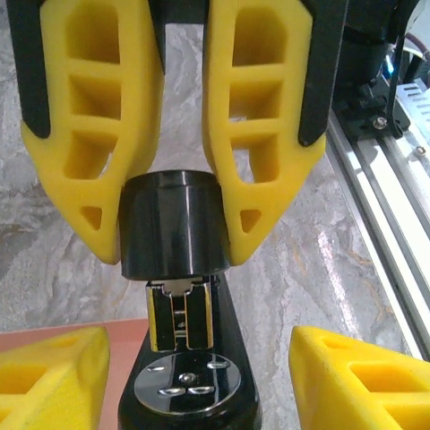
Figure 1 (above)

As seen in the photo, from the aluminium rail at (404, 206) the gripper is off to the left.
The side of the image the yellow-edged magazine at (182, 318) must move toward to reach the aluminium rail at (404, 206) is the right.
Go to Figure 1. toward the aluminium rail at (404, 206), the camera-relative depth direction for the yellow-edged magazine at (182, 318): farther
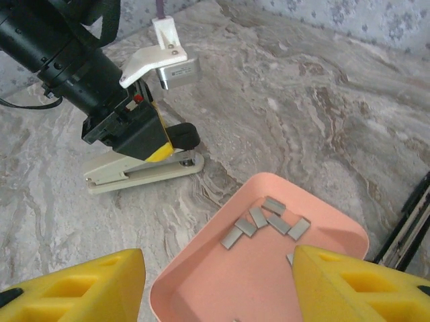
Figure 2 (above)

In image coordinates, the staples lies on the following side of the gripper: right.
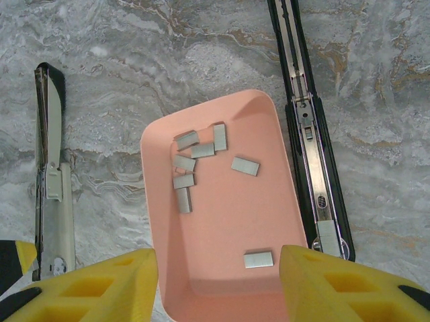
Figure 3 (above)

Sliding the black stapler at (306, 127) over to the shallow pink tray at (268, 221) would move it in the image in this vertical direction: down.
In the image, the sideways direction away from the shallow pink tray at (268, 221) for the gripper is left.
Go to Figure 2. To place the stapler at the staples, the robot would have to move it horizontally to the right in the image.
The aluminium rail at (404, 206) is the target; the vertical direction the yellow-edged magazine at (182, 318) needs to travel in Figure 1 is up.
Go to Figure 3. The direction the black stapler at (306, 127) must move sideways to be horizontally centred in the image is left.
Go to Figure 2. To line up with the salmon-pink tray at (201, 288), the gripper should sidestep left.
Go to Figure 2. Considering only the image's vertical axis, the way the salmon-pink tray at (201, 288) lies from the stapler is down.
